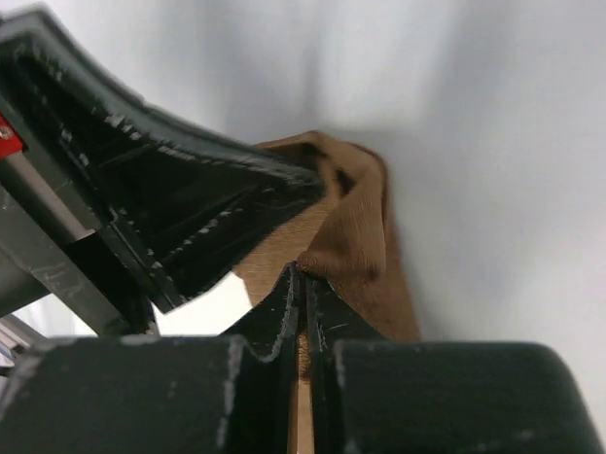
What's the camera depth reading for point column 577, row 157? roughly 0.146 metres
What's the camera depth reading for point column 325, row 70? roughly 0.180 metres
What's the camera depth reading for point column 442, row 87? roughly 0.159 metres
What's the camera depth reading for point column 97, row 110? roughly 0.104 metres
What's the camera depth reading for point column 22, row 246? roughly 0.110 metres
What's the camera depth reading for point column 188, row 415? roughly 0.030 metres
how far away is point column 278, row 427 from the camera in this shot roughly 0.062 metres
Distance between point column 442, row 87 and point column 278, row 427 please roughly 0.149 metres
